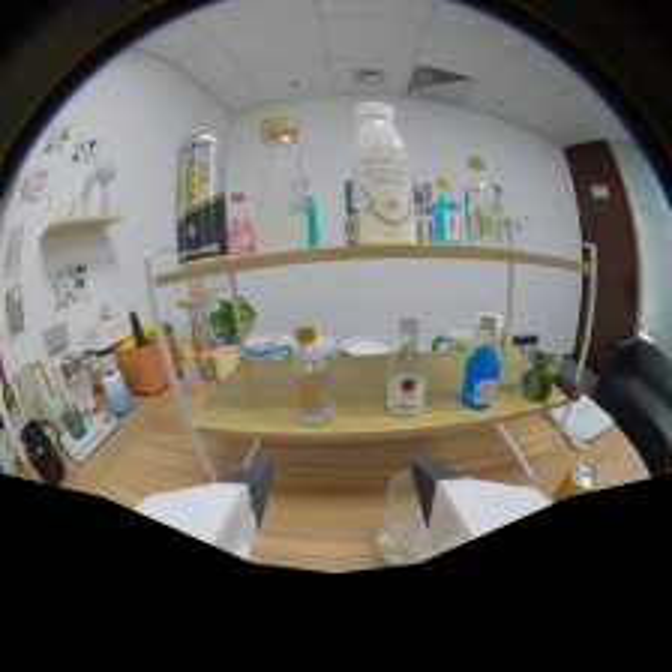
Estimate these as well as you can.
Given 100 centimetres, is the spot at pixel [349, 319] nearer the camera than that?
Nope
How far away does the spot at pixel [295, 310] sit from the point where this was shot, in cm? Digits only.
209.1
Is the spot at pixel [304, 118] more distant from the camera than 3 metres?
Nope
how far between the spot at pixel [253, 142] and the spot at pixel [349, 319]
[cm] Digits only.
175.8
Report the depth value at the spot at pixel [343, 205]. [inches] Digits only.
71.8
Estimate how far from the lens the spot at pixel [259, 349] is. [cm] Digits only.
63.6
